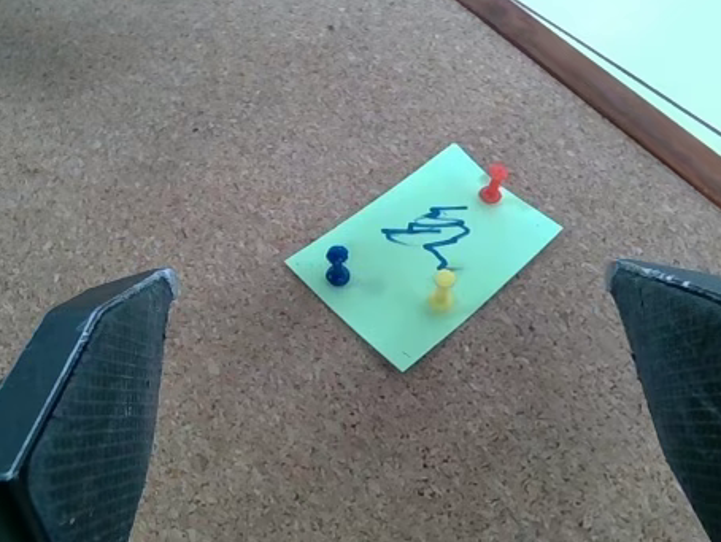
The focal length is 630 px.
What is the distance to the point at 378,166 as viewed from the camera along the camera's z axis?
224 mm

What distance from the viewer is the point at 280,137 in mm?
231

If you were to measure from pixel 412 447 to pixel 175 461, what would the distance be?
0.064m

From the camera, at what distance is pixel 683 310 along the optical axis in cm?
8.3

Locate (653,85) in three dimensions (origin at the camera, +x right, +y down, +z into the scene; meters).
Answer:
(0.118, -0.075, 0.256)

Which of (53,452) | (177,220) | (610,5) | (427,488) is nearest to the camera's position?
(53,452)

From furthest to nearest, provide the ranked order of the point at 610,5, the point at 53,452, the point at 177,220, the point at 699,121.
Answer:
1. the point at 610,5
2. the point at 699,121
3. the point at 177,220
4. the point at 53,452

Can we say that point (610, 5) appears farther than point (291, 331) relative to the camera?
Yes

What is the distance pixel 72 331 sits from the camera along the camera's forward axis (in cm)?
7.0

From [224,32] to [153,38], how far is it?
30mm

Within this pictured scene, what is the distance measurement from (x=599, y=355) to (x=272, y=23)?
18.8 cm

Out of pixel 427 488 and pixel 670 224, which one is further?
pixel 670 224

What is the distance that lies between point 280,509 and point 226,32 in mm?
196

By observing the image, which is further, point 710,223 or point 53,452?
point 710,223

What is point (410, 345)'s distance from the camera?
186 millimetres

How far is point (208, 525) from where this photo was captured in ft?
0.517

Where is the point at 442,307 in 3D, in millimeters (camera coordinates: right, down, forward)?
(25, 11, 194)

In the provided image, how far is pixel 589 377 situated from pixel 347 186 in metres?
0.100

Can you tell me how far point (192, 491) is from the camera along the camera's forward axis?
0.162 m

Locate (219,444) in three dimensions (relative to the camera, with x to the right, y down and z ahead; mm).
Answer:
(-38, 47, 169)

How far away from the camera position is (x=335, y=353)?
185 millimetres

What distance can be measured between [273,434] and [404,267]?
67 mm

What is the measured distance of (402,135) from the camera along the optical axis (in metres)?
0.233
